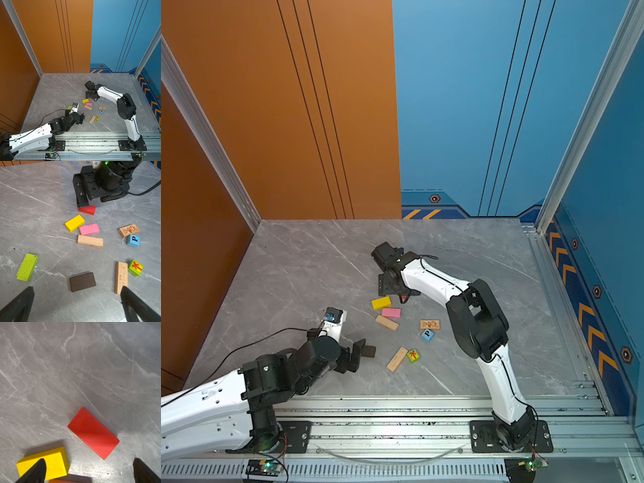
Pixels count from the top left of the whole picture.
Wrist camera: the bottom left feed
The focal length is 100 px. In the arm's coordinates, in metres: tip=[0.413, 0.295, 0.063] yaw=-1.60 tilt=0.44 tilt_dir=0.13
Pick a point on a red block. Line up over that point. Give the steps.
Red block: at (93, 432)
Where the gripper would land: (90, 448)
Error right in the picture ≈ 0.003 m
Error up in the picture ≈ 0.018 m
Picture right, in the arm's axes = (cos(yaw), sin(yaw)) = (cos(-1.60), sin(-1.60)) = (-0.029, -1.000)
Picture up, in the arm's axes = (-sin(yaw), cos(yaw)) = (1.000, -0.029)
Move = error right × picture right + error up × picture up = 0.003 × (-0.029, -1.000) + 0.018 × (1.000, -0.029) = (0.018, -0.004) m
Goal = tip + move = (0.413, 0.295) + (0.018, -0.004) = (0.431, 0.291) m
Length of the move = √(0.018² + (-0.004)²) = 0.018 m
Lined up before the move (within 0.02 m)? 0.018 < 0.02, so yes
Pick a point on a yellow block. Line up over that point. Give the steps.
Yellow block: at (55, 459)
Where the gripper would land: (90, 448)
Error right in the picture ≈ -0.044 m
Error up in the picture ≈ -0.013 m
Picture right, in the arm's axes = (cos(yaw), sin(yaw)) = (cos(-1.60), sin(-1.60)) = (-0.029, -1.000)
Picture up, in the arm's axes = (-sin(yaw), cos(yaw)) = (1.000, -0.029)
Move = error right × picture right + error up × picture up = -0.044 × (-0.029, -1.000) + (-0.013) × (1.000, -0.029) = (-0.012, 0.044) m
Goal = tip + move = (0.413, 0.295) + (-0.012, 0.044) = (0.401, 0.339) m
Length of the move = √((-0.012)² + 0.044²) = 0.046 m
Lined up before the move (within 0.02 m)? 0.046 ≥ 0.02, so no
